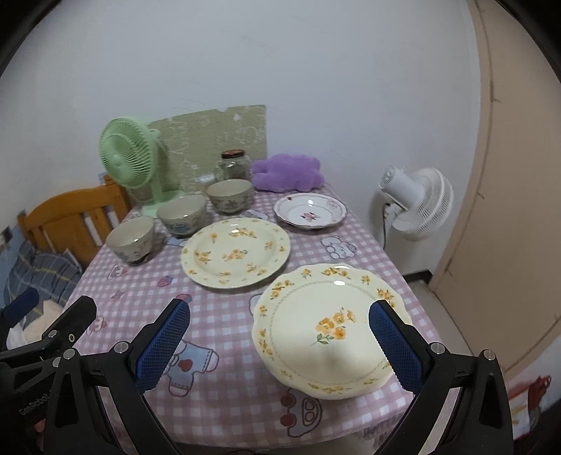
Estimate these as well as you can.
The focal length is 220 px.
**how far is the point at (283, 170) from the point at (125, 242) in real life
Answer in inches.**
19.1 in

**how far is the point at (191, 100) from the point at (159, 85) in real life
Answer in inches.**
5.5 in

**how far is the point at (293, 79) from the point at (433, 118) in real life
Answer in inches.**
24.6 in

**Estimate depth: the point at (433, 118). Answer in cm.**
63.9 cm

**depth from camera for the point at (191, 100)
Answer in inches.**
21.6 in

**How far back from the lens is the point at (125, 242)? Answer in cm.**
40.9 cm

